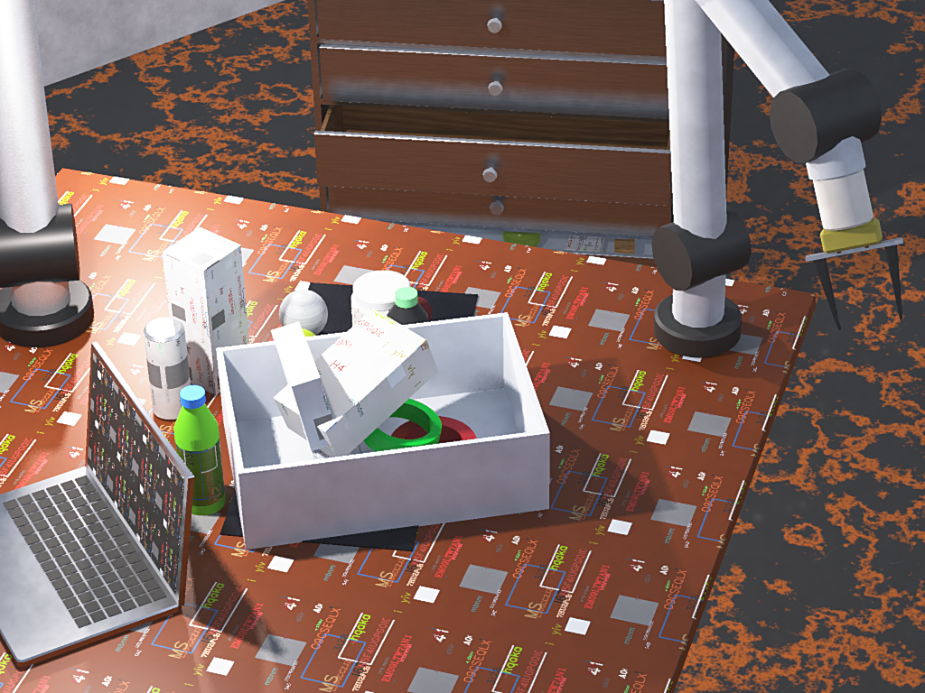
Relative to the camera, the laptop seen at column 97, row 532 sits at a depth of 9.7 feet.
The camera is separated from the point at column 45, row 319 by 10.8 feet.
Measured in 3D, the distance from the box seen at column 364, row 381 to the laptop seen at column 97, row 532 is 1.2 feet.
